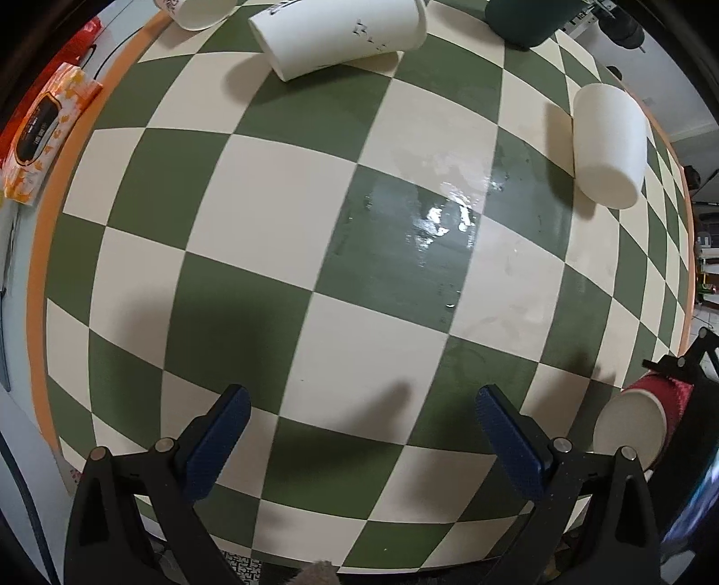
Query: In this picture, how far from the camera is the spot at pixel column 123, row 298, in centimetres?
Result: 13.0
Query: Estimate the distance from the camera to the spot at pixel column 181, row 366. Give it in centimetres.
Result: 13.9
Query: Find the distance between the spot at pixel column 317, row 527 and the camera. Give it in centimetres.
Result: 15.7
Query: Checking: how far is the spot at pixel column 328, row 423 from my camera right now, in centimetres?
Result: 15.1
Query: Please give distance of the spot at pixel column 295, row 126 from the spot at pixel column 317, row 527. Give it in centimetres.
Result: 27.5
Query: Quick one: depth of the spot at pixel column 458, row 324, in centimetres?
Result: 15.4
